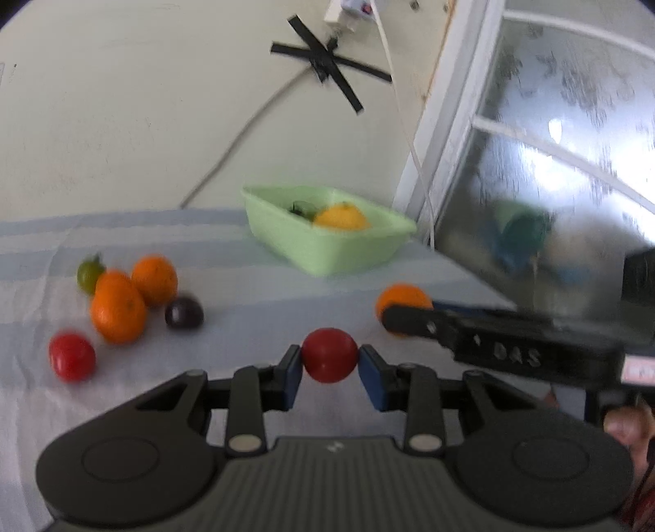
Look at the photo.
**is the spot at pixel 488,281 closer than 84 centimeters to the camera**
yes

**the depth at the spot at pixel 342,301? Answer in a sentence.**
The spot at pixel 342,301 is at a depth of 26.9 centimeters.

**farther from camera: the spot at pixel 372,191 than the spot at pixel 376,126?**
yes

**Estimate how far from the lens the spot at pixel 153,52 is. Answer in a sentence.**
The distance from the camera to the spot at pixel 153,52 is 24.9 centimeters.

